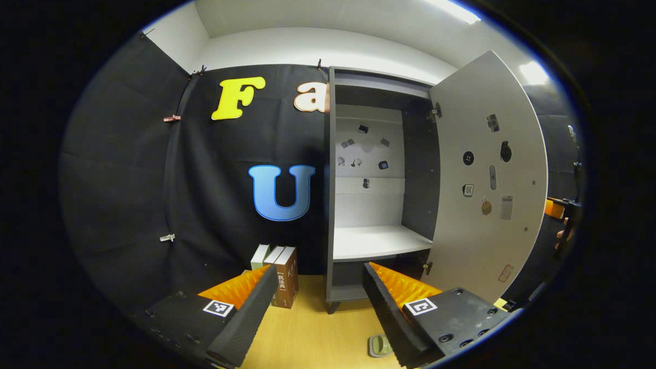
Estimate the true distance between the point at (365,164) and the point at (215,220).
Answer: 78.8 centimeters
What's the straight distance from the point at (254,89) over to the point at (334,161)?
Answer: 73.5 centimeters
distance camera the point at (337,145)
Answer: 75.3 centimeters
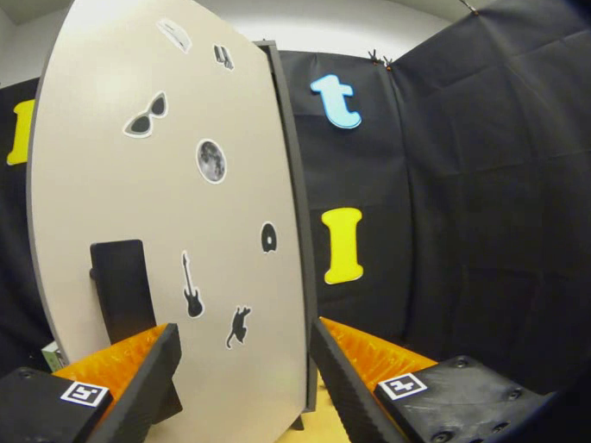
Estimate the true distance between the point at (84,227) and the point at (200,227).
Answer: 11.1 centimeters
What's the straight distance from the point at (77,246) over to the point at (366,34)?
Answer: 168.4 centimeters
distance camera the point at (200,227)
Answer: 23.5 centimeters
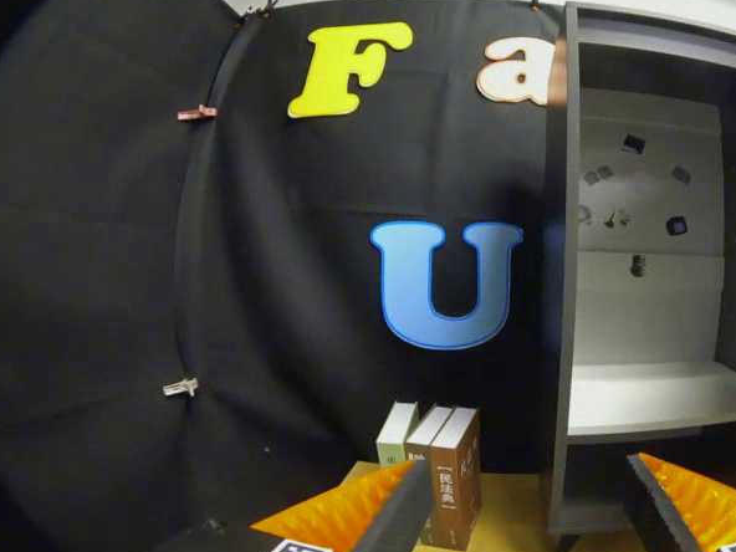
Estimate the true distance between the point at (609,40) and the point at (330,210).
Answer: 66.1 centimeters
What's the straight distance from the point at (453,444) over to the point at (257,208)?
Answer: 67.6 centimeters
distance camera the point at (609,40)
Answer: 38.7 centimeters
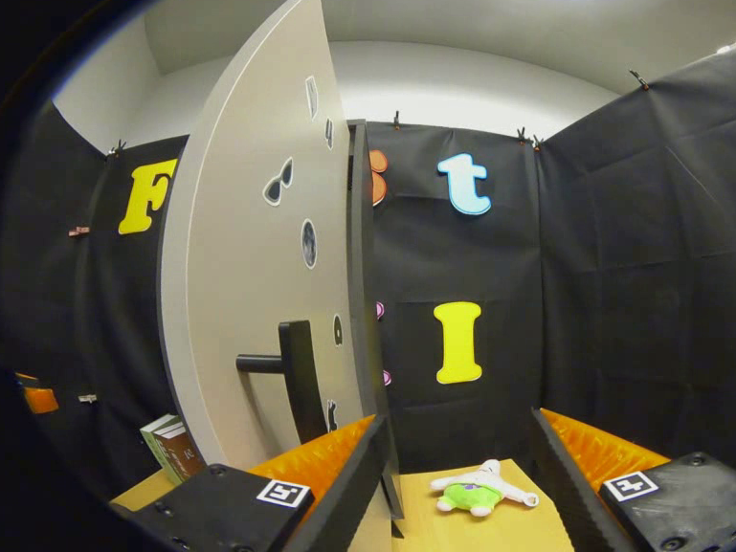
Estimate the true distance between the point at (501,109) and the point at (390,342).
Answer: 130.8 centimeters
What's the straight distance from the point at (523,117) over to the point at (504,198)?
Answer: 64.9 centimeters
distance camera the point at (365,296)
Answer: 44.7 centimeters
